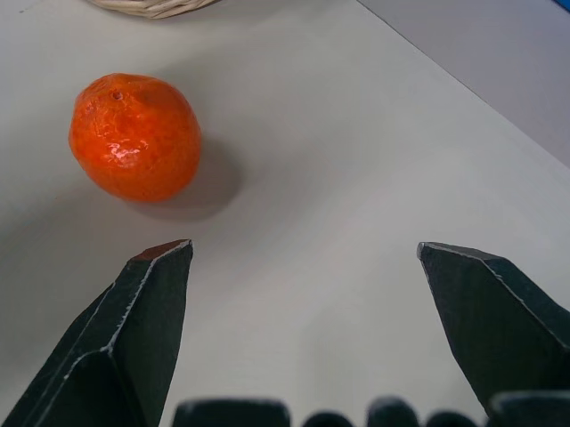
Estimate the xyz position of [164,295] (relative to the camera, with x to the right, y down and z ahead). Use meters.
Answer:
(-0.025, 0.018, 0.074)

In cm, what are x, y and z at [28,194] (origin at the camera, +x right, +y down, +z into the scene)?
(-14.9, -1.1, 20.6)

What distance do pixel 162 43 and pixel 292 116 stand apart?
116 millimetres

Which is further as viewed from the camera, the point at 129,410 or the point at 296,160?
the point at 296,160

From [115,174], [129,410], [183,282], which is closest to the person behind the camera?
[129,410]

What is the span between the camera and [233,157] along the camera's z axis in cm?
23.4

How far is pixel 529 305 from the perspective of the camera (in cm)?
6.4

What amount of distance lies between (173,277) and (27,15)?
293 mm

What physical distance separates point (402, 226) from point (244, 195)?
105 millimetres

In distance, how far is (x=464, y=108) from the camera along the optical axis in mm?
282

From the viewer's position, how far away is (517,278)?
0.230 feet

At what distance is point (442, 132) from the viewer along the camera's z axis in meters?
0.27

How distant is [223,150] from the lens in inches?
9.25

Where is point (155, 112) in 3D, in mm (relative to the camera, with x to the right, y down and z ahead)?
(-62, -50, 173)

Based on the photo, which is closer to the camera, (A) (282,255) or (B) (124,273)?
(B) (124,273)

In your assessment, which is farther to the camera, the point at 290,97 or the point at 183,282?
the point at 290,97

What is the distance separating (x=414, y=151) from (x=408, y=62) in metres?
0.09

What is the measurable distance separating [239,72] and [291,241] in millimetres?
139

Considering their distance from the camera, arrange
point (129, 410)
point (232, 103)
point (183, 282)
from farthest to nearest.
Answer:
1. point (232, 103)
2. point (183, 282)
3. point (129, 410)

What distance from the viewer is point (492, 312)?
7.2 cm

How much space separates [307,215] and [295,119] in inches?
2.98

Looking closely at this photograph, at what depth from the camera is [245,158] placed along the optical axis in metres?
0.23

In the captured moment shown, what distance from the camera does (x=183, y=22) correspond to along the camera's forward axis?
278 millimetres
